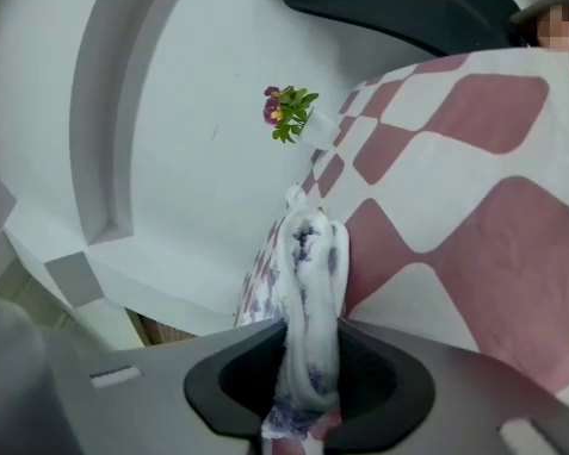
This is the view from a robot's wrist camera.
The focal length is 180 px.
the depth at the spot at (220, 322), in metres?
~0.764 m
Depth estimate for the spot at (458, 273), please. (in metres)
~0.059 m
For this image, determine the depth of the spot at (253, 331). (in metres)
~0.088 m
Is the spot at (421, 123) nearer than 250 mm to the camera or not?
yes
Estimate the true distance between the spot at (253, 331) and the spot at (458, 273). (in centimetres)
~10.7 cm
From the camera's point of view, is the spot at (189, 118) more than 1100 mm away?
no
